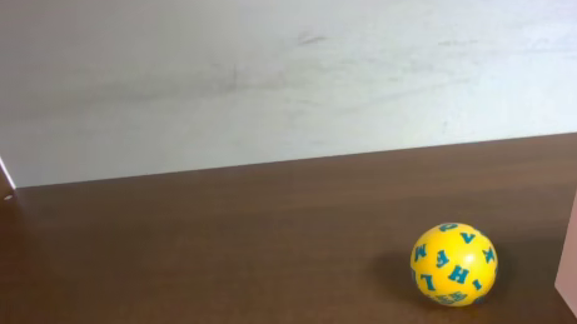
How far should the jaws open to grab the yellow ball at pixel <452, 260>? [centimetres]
6.7
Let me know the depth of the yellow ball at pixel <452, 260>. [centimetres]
31.4
